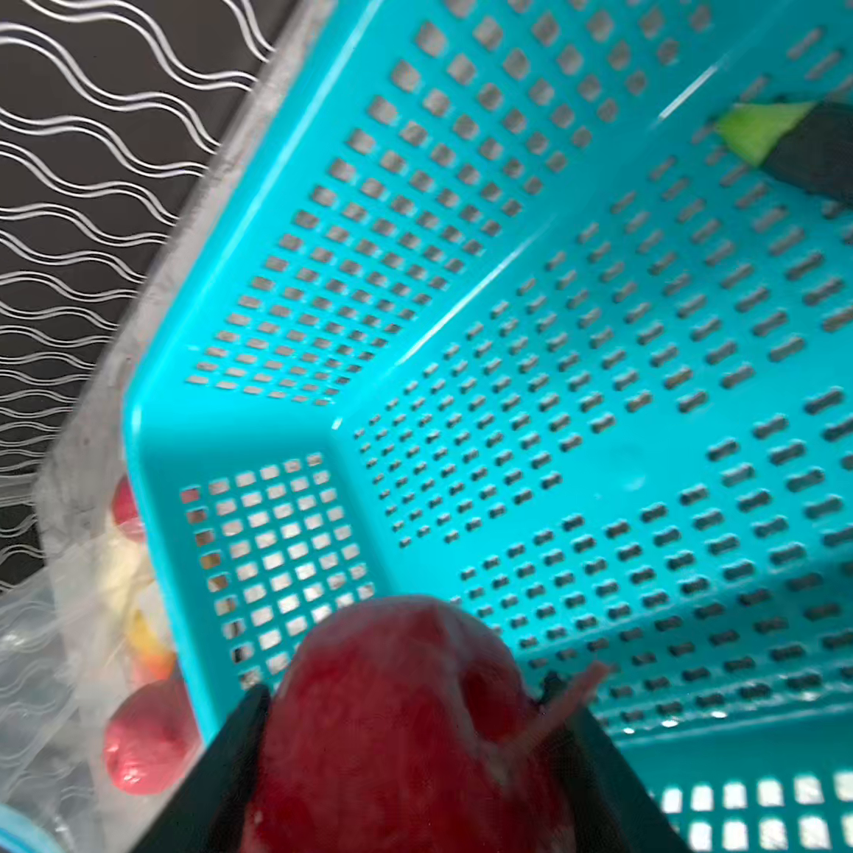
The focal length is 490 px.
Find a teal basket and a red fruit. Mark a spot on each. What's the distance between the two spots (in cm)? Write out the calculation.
Teal basket: at (538, 373), depth ≈ 21.1 cm
Red fruit: at (405, 781), depth ≈ 6.3 cm
Offset in the image plane ≈ 8.5 cm
Depth offset = 21.1 − 6.3 = 14.8 cm
Total distance = √(offset in the image plane² + depth offset²) = √(8.5² + 14.8²) = 17.1 cm
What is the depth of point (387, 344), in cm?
24.5
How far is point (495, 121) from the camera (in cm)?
16.0
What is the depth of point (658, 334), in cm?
18.2
